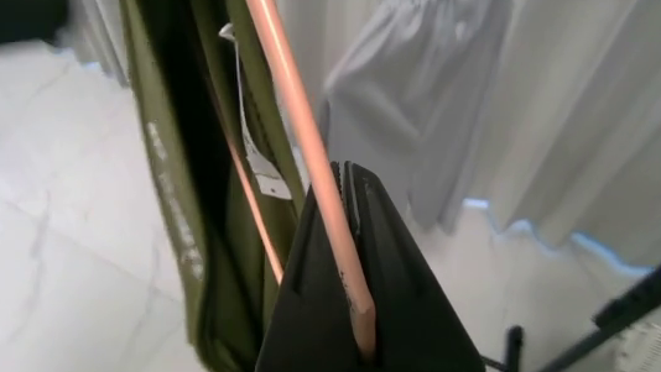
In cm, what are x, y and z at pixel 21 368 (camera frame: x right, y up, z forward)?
(-81.4, -48.4, 99.7)

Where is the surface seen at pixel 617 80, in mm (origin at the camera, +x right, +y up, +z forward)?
(681, 251, 977)

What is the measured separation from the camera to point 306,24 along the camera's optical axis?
1286mm

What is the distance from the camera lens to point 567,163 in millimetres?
1171

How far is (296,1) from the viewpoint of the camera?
48.58 inches

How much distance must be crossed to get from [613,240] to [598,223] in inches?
3.08

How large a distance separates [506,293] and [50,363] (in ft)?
4.312

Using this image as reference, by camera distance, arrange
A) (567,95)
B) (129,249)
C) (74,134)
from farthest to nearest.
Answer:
1. (74,134)
2. (129,249)
3. (567,95)

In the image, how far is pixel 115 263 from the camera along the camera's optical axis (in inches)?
48.53

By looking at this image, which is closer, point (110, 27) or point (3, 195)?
point (3, 195)

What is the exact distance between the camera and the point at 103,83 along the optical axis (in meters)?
1.876

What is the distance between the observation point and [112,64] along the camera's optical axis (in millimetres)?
1785

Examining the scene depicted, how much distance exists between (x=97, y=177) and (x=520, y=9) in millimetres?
1490

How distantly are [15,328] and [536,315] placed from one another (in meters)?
1.501

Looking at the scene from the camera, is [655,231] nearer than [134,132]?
Yes

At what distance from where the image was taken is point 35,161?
4.953 ft

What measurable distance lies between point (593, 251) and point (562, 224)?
0.676ft

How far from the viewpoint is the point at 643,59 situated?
92.7 cm

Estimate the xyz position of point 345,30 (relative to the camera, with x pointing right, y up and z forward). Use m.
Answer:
(0.046, 0.488, 1.250)

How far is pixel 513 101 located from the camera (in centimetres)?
114.8

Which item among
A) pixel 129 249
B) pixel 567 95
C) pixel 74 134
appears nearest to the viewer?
pixel 567 95

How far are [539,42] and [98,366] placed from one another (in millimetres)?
1410

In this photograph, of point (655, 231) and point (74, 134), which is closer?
point (655, 231)
